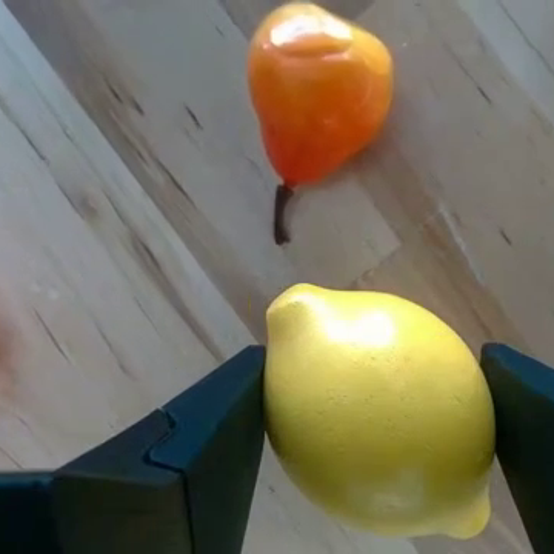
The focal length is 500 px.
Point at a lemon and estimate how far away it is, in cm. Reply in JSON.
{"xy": [380, 423], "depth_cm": 8.3}
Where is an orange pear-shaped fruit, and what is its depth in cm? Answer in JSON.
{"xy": [319, 59], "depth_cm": 9.5}
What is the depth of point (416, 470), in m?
0.083
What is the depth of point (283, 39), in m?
0.096
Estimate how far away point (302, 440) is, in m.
0.086
